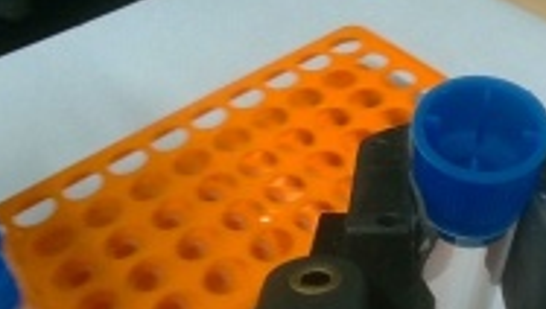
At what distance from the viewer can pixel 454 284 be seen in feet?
0.278

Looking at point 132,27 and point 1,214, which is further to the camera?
point 132,27

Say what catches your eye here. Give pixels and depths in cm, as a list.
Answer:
- blue cap (483,155): 8.0 cm

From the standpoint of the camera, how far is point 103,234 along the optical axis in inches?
11.36

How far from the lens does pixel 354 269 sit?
0.072 meters

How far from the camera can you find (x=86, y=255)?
282 mm

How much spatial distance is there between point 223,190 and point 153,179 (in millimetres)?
34

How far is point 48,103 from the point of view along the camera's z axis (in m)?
0.446

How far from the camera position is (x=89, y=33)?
502mm

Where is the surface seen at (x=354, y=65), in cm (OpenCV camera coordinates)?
(4.6, -4.9, 34.7)

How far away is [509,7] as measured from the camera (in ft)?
1.465

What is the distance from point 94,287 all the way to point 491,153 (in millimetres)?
219

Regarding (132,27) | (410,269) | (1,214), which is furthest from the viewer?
(132,27)

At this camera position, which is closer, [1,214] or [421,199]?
[421,199]

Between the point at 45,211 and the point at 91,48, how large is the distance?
157 millimetres

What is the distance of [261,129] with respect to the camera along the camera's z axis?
323 millimetres

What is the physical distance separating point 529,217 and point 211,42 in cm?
41.0

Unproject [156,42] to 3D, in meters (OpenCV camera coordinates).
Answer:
(-0.081, -0.081, 0.481)
